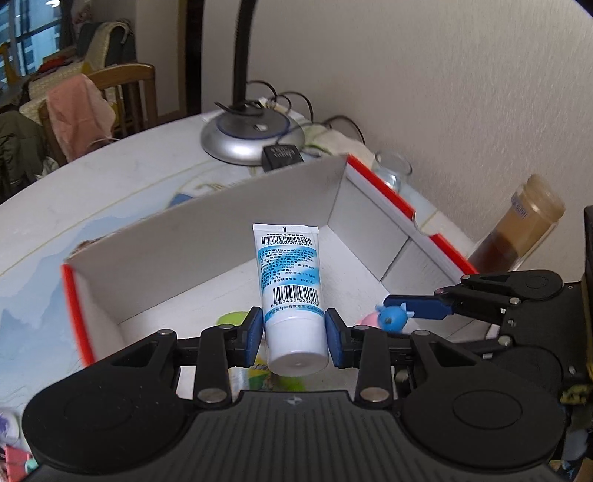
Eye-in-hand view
**Question:** Estimate how far the surface at x=113, y=263 lies from the surface at x=397, y=69 in the physical scene. Answer in centimetres.
**Answer:** 51.7 cm

**Question:** Farther one, the surface at x=113, y=263 or the surface at x=458, y=242?
**Answer:** The surface at x=458, y=242

**Question:** Work out which of the surface at x=249, y=271 and the surface at x=199, y=355 is closer to the camera.
**Answer:** The surface at x=199, y=355

**Question:** what depth is the surface at x=116, y=48 at
Answer in centimetres.
**Answer:** 114.3 cm

